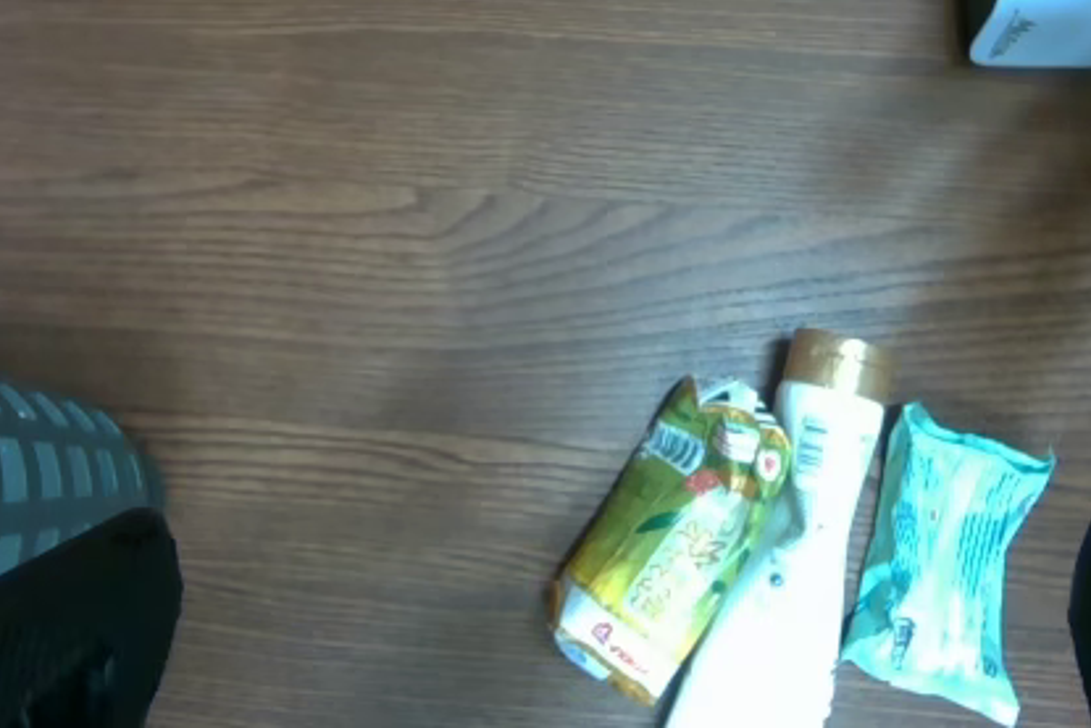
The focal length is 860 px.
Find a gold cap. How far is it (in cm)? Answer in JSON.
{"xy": [845, 364], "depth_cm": 37.5}
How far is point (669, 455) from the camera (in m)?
0.39
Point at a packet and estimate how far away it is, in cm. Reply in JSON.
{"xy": [650, 571], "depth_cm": 36.0}
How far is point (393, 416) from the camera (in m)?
0.41
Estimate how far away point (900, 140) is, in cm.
45.2
